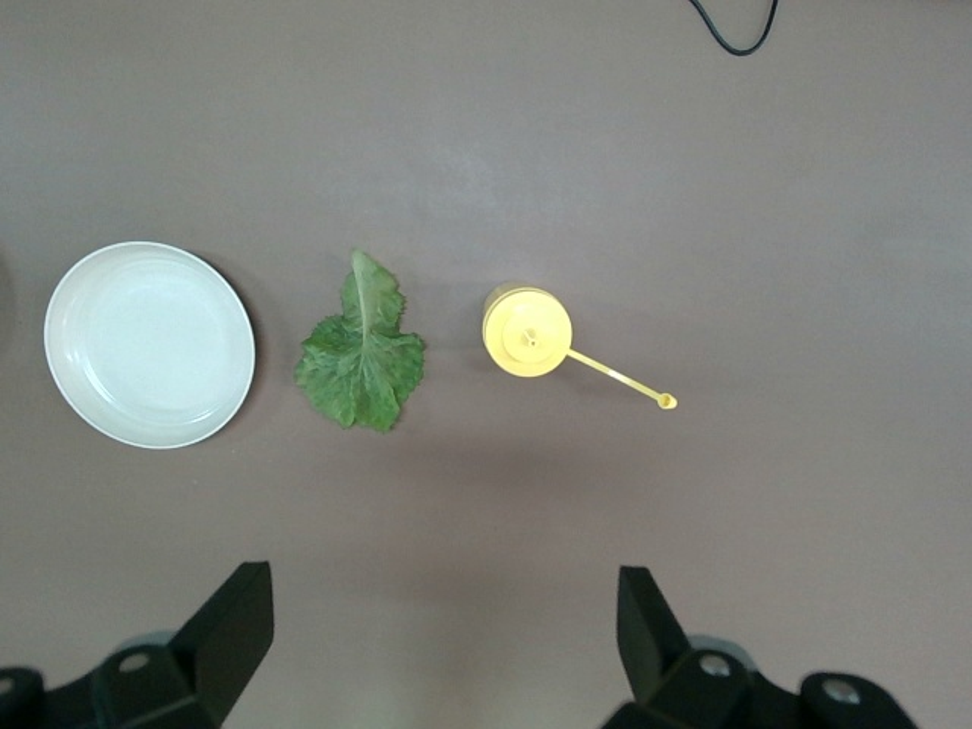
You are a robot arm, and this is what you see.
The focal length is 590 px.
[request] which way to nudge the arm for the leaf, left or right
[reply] left
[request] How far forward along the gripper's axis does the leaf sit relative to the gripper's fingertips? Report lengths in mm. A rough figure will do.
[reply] 404
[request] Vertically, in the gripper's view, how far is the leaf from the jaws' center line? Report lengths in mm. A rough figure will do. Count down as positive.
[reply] -12
